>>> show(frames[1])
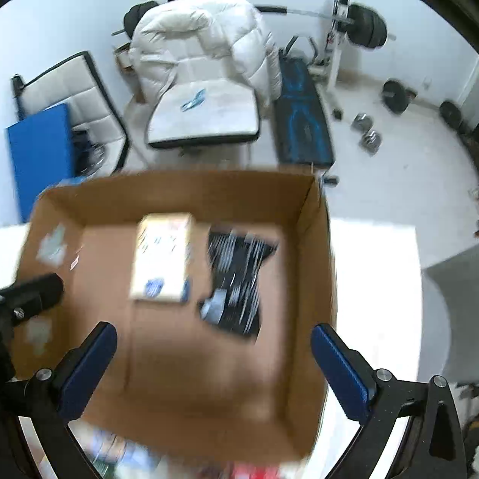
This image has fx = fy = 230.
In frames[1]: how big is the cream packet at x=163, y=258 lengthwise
8.5 cm

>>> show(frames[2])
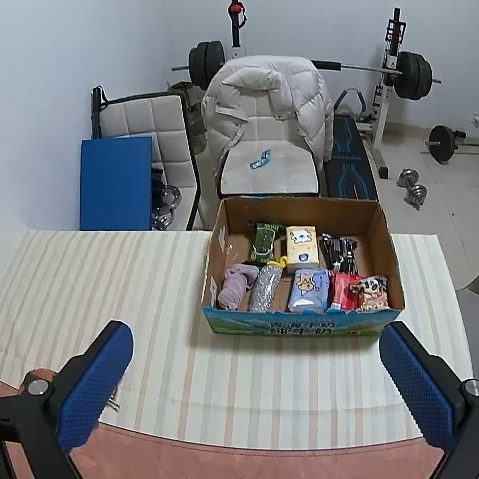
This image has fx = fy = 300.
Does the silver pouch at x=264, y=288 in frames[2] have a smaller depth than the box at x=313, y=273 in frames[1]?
No

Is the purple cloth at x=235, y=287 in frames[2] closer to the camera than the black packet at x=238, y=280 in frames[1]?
No

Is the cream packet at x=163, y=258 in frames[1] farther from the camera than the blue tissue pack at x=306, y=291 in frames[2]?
No

